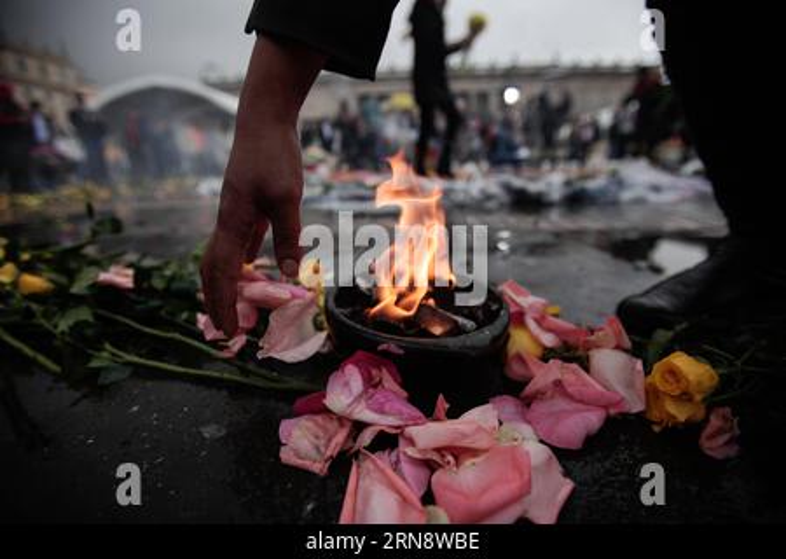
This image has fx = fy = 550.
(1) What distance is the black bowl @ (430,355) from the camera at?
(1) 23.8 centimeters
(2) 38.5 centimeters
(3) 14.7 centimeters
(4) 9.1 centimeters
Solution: (2) 38.5 centimeters
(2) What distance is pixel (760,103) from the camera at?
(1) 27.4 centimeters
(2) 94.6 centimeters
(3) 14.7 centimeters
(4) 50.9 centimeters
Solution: (4) 50.9 centimeters
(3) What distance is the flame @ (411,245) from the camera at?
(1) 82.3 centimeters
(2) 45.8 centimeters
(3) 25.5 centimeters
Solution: (2) 45.8 centimeters
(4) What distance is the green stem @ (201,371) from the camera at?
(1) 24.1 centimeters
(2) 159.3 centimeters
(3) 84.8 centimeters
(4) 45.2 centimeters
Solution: (4) 45.2 centimeters
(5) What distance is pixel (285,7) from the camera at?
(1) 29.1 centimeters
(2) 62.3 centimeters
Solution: (1) 29.1 centimeters
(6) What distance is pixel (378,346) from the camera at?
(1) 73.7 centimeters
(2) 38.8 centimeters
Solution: (2) 38.8 centimeters
